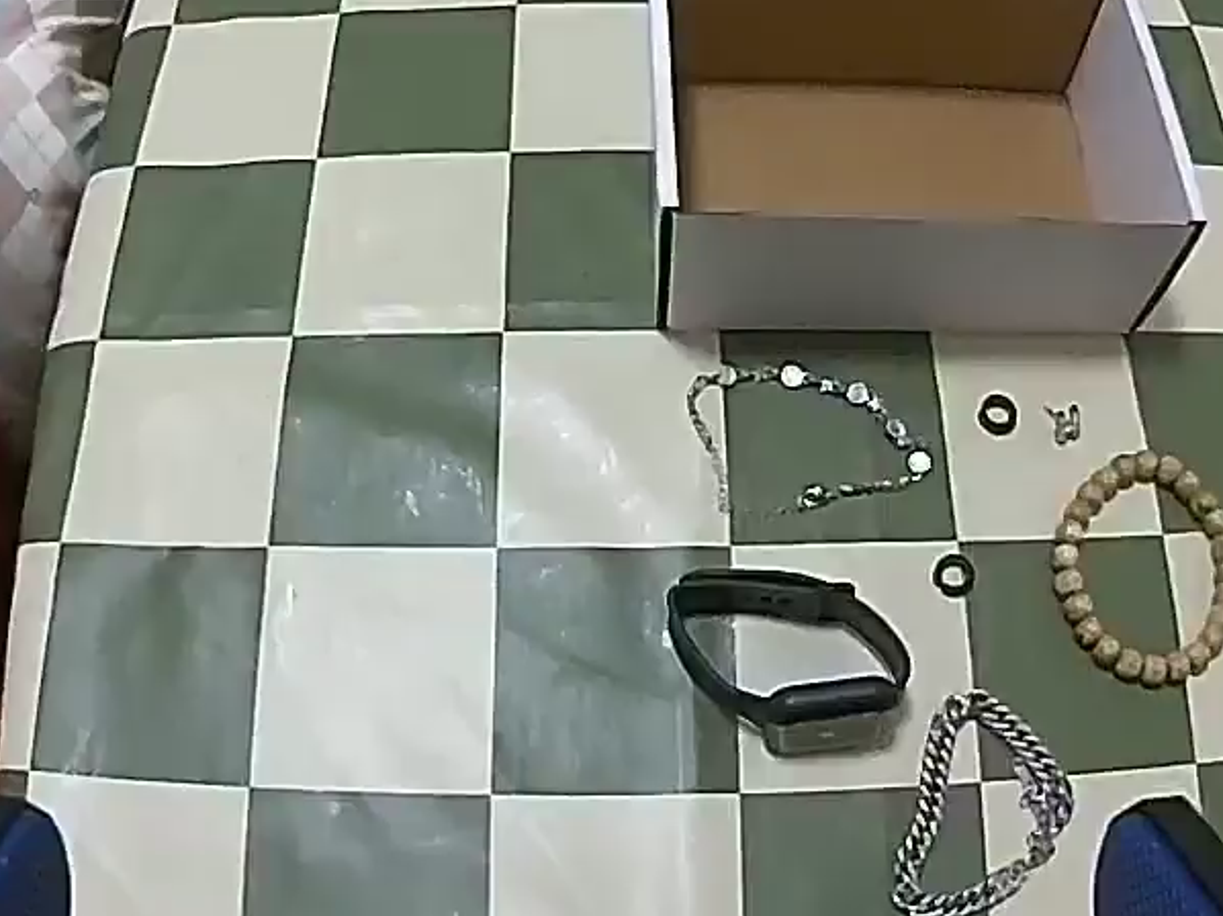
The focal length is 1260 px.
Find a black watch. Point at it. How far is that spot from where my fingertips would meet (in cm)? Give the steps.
Where the fingertips would meet: pixel (572, 765), depth ≈ 13.1 cm
Black watch: pixel (831, 708), depth ≈ 34.1 cm
Forward = object depth - fingertip depth = 34.1 - 13.1 = 21.0 cm
Right of the fingertips ≈ 7.2 cm
Down from the fingertips ≈ 4.1 cm
Distance = √(forward² + right² + down²) = √(21.0² + 7.2² + 4.1²) = 22.6 cm
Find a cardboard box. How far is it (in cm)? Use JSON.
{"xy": [923, 144], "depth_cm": 45.6}
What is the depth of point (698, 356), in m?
0.421
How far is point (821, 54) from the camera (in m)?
0.460
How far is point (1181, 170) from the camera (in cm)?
36.6
